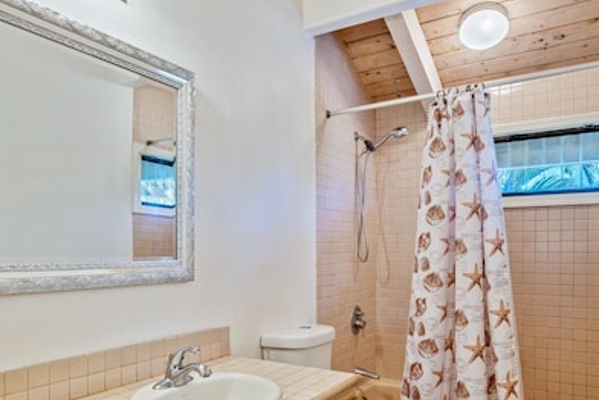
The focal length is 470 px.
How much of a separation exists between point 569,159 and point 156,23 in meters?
2.59

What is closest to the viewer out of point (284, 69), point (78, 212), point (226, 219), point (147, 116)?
point (78, 212)

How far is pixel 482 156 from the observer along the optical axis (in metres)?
2.34

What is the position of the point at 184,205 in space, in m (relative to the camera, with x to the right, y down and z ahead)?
(-0.42, 0.02, 1.64)

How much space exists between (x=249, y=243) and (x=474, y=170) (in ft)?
3.66

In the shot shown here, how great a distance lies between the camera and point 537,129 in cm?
313

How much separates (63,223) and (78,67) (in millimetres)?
465

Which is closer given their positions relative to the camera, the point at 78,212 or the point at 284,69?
the point at 78,212

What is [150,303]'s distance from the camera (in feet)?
4.88

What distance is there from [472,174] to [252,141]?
1043mm

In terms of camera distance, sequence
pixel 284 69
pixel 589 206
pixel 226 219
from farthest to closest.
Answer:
pixel 589 206, pixel 284 69, pixel 226 219

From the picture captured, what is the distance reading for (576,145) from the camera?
309 centimetres

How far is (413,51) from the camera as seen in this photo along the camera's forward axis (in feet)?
9.34

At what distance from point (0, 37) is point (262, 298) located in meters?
1.40

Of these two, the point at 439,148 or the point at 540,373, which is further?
the point at 540,373

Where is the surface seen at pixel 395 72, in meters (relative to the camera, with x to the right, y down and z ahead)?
(0.61, -0.83, 3.30)

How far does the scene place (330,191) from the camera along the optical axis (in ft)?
9.29

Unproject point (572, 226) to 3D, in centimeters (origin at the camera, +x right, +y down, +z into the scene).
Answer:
(160, 18, 301)

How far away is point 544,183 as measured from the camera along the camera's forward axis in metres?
3.13

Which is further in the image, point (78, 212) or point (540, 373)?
point (540, 373)

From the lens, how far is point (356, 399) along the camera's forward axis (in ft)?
5.01

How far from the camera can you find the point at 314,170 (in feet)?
8.65

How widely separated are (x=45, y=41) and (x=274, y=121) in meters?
1.18
